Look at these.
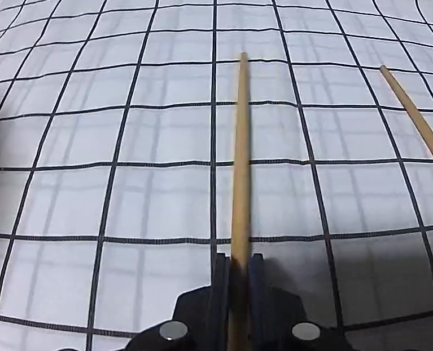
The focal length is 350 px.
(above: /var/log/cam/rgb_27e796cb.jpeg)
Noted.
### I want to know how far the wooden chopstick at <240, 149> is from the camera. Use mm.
Close to 162 mm.

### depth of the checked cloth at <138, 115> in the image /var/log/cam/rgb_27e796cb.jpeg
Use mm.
I'd say 180 mm.

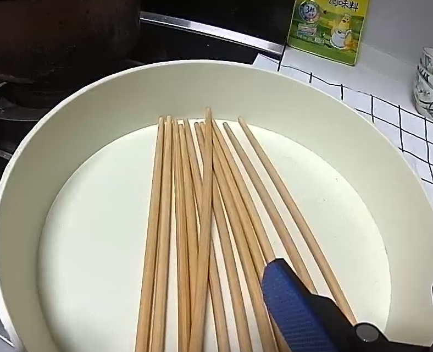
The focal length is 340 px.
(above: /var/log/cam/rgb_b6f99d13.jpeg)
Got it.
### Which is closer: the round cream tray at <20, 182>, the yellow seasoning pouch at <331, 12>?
Looks like the round cream tray.

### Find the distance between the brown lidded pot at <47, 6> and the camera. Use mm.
About 210 mm from the camera.

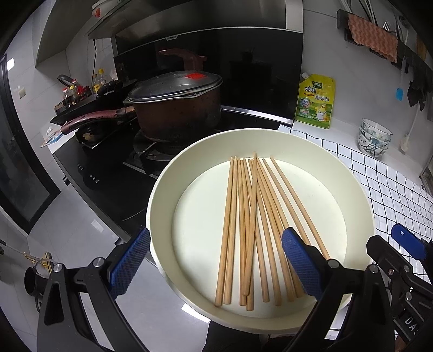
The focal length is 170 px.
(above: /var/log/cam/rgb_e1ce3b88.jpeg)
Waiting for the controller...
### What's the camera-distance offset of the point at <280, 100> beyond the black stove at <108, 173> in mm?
Roughly 95 mm.

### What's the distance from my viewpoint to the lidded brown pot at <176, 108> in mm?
Somewhere near 246 mm.

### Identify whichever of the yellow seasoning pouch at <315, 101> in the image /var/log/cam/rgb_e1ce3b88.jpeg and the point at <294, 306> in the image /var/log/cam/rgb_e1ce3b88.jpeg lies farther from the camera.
The yellow seasoning pouch at <315, 101> in the image /var/log/cam/rgb_e1ce3b88.jpeg, it's more distant.

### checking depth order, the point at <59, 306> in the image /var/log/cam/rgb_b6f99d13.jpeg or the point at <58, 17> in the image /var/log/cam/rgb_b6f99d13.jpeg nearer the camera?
Looks like the point at <59, 306> in the image /var/log/cam/rgb_b6f99d13.jpeg.

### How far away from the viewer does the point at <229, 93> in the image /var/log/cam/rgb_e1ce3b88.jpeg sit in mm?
About 503 mm from the camera.

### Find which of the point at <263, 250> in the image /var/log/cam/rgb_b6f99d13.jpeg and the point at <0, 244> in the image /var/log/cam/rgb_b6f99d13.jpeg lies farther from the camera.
The point at <263, 250> in the image /var/log/cam/rgb_b6f99d13.jpeg is the farther one.

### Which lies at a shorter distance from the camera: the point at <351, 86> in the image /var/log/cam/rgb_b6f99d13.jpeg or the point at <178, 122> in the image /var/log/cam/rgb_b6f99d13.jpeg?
I'd say the point at <178, 122> in the image /var/log/cam/rgb_b6f99d13.jpeg.

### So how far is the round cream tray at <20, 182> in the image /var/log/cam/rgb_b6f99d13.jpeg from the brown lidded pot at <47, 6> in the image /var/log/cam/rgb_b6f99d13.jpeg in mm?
140 mm

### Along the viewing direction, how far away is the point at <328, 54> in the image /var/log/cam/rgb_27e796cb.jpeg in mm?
The camera is 210 mm from the point at <328, 54> in the image /var/log/cam/rgb_27e796cb.jpeg.

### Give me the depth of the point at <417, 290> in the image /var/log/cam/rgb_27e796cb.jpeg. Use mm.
About 119 mm from the camera.

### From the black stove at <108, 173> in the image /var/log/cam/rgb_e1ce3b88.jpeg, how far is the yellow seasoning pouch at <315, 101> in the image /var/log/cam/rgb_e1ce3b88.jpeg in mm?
Straight line: 637 mm.

